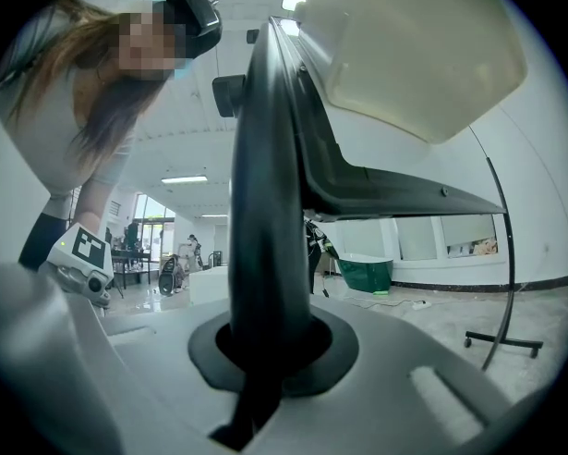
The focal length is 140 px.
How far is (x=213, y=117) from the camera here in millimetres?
1630

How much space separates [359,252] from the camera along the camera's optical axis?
119.45 inches

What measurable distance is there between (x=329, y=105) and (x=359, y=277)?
279.9 cm

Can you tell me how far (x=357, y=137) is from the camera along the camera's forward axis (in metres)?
2.226

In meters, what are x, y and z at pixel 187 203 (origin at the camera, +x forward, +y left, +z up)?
(4.584, 3.664, 0.872)

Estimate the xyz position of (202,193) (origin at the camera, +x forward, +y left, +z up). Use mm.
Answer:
(4003, 2601, 1069)

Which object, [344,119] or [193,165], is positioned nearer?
[344,119]

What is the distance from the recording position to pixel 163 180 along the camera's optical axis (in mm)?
2498

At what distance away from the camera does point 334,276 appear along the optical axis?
12.105 ft

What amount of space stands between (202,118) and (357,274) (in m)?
3.579

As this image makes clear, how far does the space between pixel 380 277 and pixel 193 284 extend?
2656 mm

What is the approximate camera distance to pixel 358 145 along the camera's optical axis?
2370 mm

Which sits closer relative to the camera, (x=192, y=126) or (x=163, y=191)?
(x=192, y=126)

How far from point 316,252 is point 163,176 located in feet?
13.015

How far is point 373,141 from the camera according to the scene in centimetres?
218.4

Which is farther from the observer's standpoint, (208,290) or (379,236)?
(379,236)

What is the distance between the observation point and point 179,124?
1566mm
